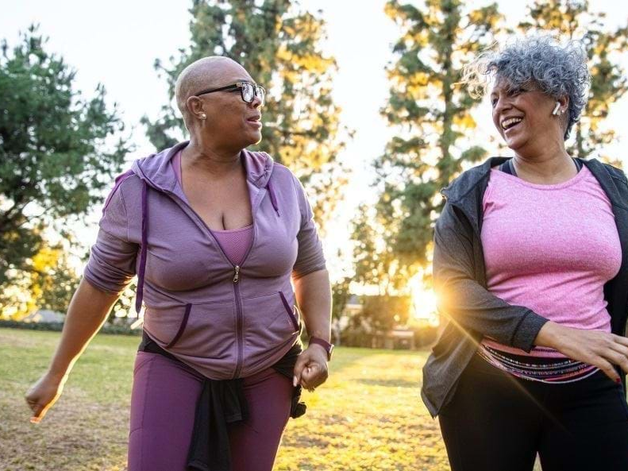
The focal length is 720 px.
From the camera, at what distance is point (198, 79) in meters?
3.06

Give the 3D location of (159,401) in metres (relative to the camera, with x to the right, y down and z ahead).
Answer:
(-0.59, 0.64, 2.77)

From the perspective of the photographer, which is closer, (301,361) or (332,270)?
(301,361)

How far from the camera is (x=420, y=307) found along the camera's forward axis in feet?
141

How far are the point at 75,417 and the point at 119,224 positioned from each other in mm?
6263

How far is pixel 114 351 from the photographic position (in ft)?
63.8

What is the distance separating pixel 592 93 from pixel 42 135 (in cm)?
2389

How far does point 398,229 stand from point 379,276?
13.9 metres

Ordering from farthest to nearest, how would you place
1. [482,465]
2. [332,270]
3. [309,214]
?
1. [332,270]
2. [309,214]
3. [482,465]

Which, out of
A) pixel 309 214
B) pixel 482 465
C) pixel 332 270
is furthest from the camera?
pixel 332 270

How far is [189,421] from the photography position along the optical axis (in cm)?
277

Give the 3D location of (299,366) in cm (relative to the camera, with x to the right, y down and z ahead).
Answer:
(-6, 53, 294)

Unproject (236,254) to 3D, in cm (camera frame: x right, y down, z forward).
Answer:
(-30, 7, 282)

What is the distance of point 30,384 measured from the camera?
11.1 m

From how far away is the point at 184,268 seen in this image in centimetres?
275

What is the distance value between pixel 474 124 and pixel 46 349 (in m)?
19.7

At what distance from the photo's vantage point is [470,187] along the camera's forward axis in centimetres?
282

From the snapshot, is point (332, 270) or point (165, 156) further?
point (332, 270)

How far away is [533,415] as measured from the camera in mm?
2627

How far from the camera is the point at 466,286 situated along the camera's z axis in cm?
268

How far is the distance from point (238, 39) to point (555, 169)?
102 feet

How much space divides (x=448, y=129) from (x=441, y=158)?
1207mm
